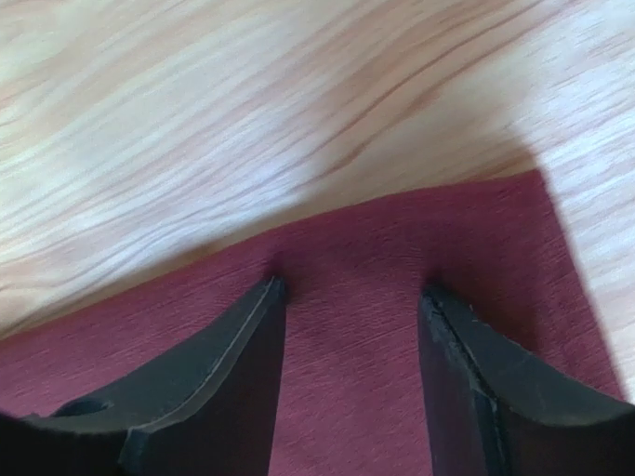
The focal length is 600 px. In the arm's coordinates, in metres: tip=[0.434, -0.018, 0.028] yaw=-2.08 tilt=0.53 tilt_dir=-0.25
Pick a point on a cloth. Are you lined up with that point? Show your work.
Cloth: pixel (467, 234)
Going straight down, the gripper lands at: (352, 283)
Gap right in the image ≈ 0.029 m
Gap up in the image ≈ 0.015 m
Image right, in the arm's axes = (cos(yaw), sin(yaw)) = (cos(-2.08), sin(-2.08)) = (-0.487, -0.873)
Image up, in the arm's axes = (-sin(yaw), cos(yaw)) = (0.873, -0.487)
Move = gap right × image right + gap up × image up = 0.029 × (-0.487, -0.873) + 0.015 × (0.873, -0.487) = (-0.001, -0.033) m
Target = tip + move = (0.434, -0.018) + (-0.001, -0.033) = (0.433, -0.051) m
Distance to move = √((-0.001)² + (-0.033)²) = 0.033 m
Lined up (within 0.02 m)? 0.033 ≥ 0.02, so no
